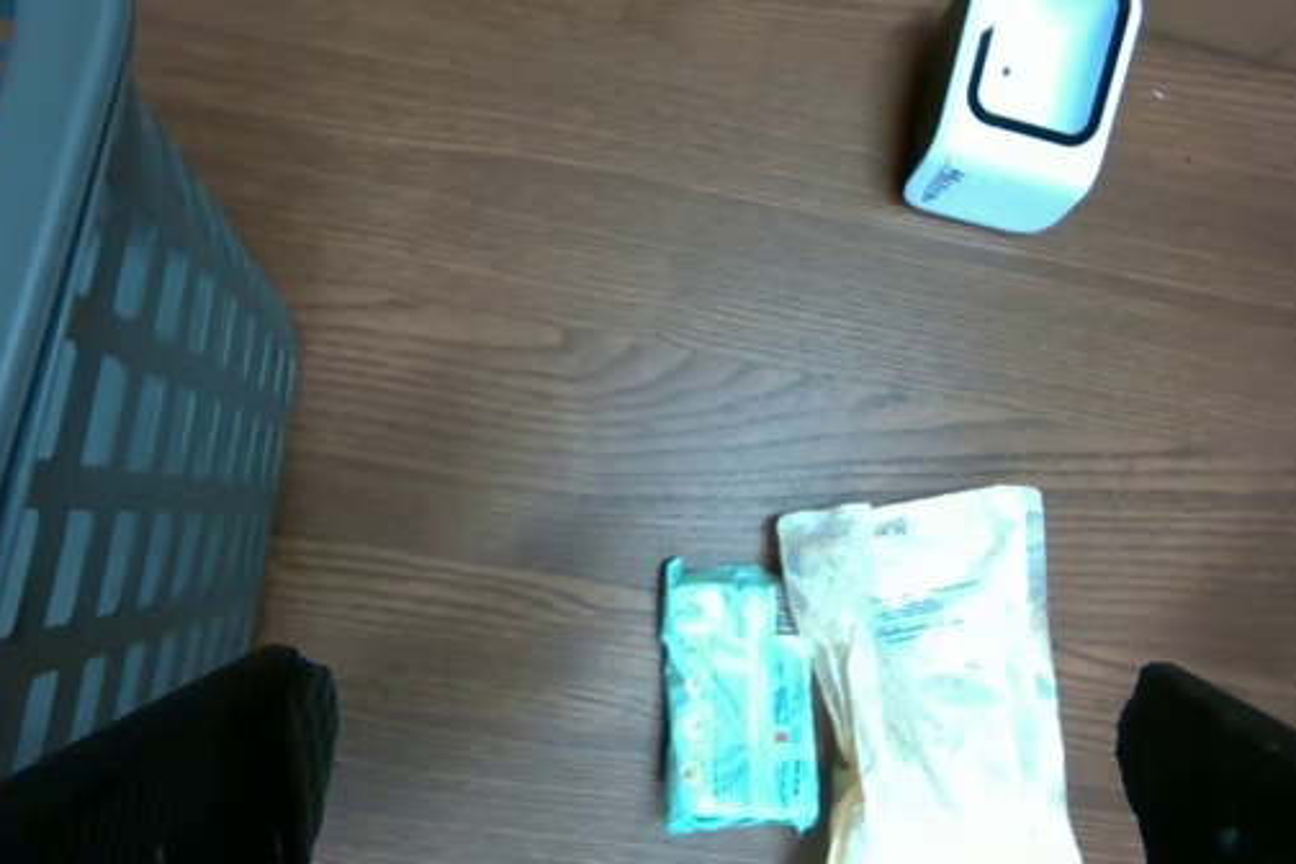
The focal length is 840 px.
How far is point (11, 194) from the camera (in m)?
0.135
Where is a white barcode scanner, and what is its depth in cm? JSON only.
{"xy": [1024, 81], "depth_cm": 41.7}
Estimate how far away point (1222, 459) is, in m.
0.486
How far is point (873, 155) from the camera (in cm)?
47.6
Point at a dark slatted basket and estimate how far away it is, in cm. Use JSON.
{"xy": [73, 428], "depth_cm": 17.9}
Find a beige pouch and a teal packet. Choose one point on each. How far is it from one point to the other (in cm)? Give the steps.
Beige pouch: at (939, 672), depth ~ 40.9 cm
Teal packet: at (739, 729), depth ~ 39.3 cm
Gap across the image ~ 10.1 cm
Depth gap = 40.9 - 39.3 = 1.6 cm
Straight-line distance = sqrt(gap across the image**2 + depth gap**2) = sqrt(10.1**2 + 1.6**2) = 10.2 cm
